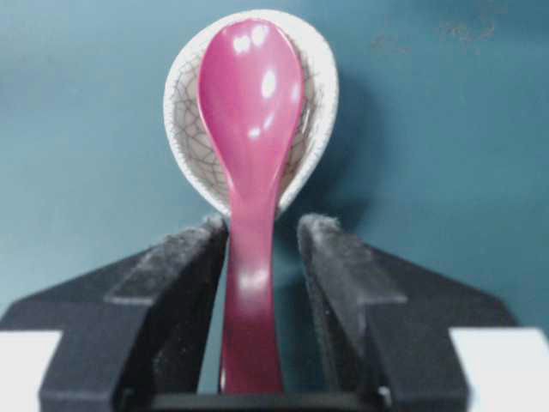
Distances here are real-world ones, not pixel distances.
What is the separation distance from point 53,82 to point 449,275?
19.7cm

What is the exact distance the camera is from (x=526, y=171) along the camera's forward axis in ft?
0.64

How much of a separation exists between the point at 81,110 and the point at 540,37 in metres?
0.20

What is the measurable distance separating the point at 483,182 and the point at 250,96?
0.09 meters

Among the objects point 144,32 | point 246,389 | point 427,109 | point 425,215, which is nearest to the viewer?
point 246,389

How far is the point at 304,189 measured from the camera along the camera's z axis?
0.21 meters

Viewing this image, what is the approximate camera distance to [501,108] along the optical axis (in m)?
0.21

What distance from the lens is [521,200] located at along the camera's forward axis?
191mm

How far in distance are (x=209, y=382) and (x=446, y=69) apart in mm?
151

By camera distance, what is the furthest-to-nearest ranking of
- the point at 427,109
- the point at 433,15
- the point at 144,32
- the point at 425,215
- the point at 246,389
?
the point at 144,32, the point at 433,15, the point at 427,109, the point at 425,215, the point at 246,389

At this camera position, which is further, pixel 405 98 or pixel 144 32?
pixel 144 32

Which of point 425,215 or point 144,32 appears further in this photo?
point 144,32

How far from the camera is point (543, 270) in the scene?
17.8 centimetres

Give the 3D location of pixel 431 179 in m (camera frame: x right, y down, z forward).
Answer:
(0.058, -0.012, 0.201)

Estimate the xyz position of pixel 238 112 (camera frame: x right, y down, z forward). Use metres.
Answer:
(-0.012, -0.037, 0.203)

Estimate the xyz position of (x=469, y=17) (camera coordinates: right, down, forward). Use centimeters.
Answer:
(8.4, -8.3, 23.6)

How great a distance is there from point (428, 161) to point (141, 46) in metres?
0.14

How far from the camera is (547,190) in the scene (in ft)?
0.63

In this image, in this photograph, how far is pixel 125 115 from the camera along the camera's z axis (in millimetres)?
243

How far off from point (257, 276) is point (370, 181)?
2.43 inches

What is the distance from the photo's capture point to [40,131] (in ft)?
0.81

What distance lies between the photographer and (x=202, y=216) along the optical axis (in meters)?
0.21

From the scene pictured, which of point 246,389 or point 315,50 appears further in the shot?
point 315,50
